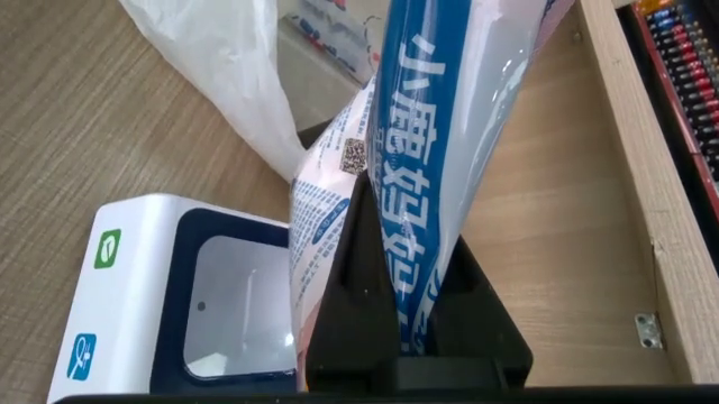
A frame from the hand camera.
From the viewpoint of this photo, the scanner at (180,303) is 15.8 centimetres away.
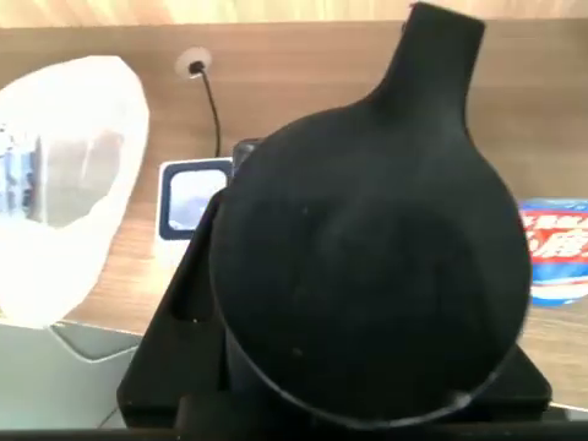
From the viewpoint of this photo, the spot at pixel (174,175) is 45.2 centimetres away.
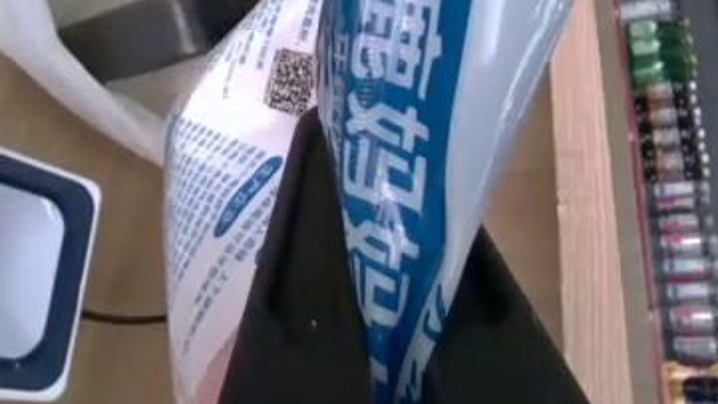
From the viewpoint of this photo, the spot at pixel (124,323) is 37.7 centimetres away.
